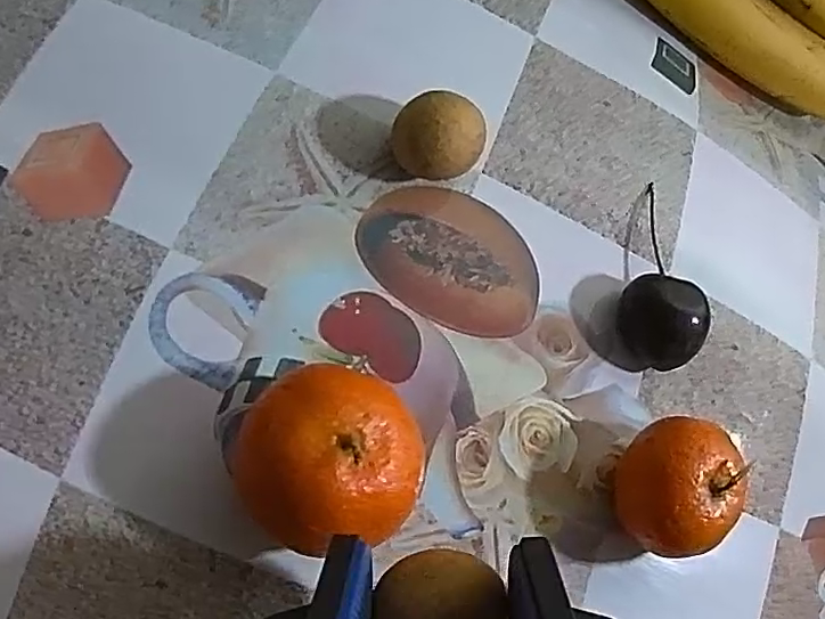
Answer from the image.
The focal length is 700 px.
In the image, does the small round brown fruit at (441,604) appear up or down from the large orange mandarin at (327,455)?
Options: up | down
down
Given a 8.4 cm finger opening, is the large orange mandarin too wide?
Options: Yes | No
No
